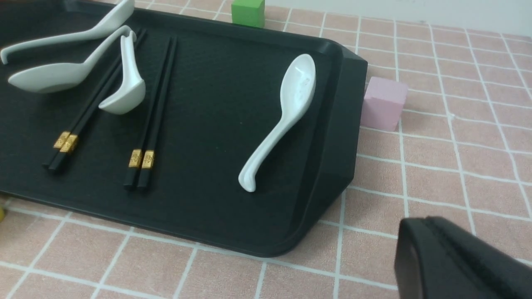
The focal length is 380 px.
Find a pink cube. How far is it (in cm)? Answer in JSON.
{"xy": [385, 96], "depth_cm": 34.9}
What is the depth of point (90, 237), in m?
0.267
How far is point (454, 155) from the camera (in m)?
0.347
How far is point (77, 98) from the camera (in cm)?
37.3
